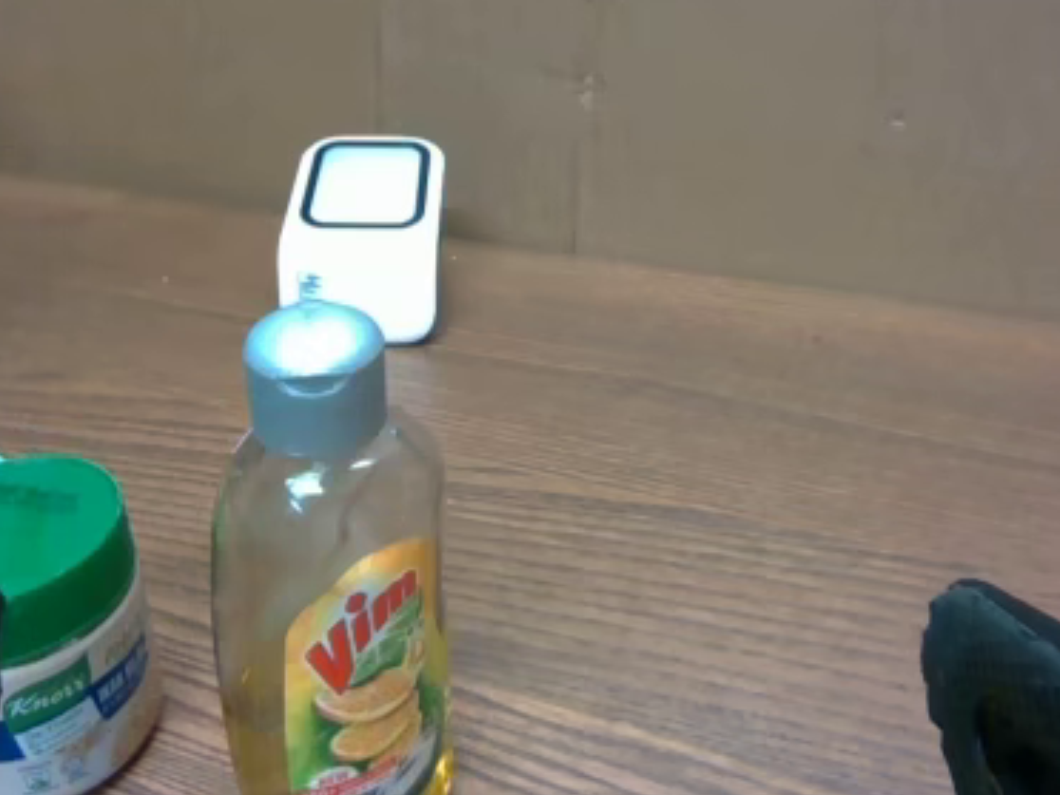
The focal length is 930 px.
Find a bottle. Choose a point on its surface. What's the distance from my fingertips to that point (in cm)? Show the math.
Where the fingertips would meet: at (483, 623), depth ≈ 9.5 cm
Bottle: at (331, 642), depth ≈ 21.3 cm
Ahead = object depth − fingertip depth = 21.3 − 9.5 = 11.8 cm
Right of the fingertips ≈ -3.5 cm
Down from the fingertips ≈ 4.8 cm
Straight-line distance = √(ahead² + right² + down²) = √(11.8² + (-3.5)² + 4.8²) = 13.2 cm
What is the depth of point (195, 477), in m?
0.419
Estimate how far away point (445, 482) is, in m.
0.416
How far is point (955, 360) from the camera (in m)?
0.520
